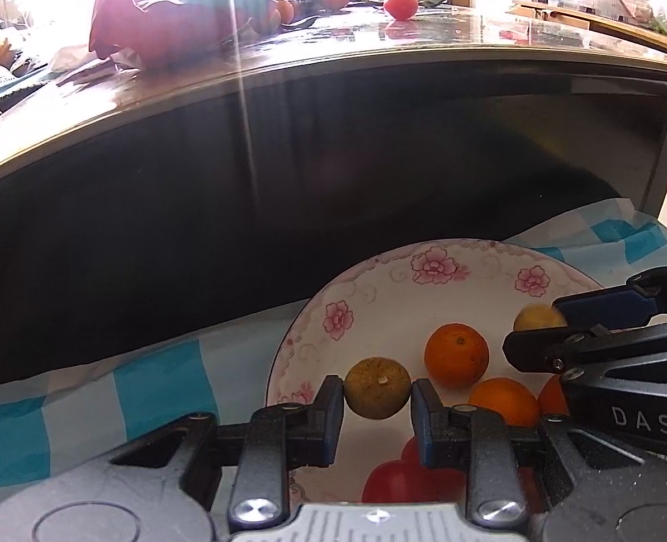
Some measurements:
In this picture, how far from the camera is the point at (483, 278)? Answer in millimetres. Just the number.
221
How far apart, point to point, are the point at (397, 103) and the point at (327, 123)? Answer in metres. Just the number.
0.034
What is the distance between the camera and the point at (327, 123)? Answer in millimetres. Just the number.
176
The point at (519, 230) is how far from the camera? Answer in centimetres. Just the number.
26.9
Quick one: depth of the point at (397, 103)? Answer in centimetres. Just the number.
17.9
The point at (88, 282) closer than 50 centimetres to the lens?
Yes
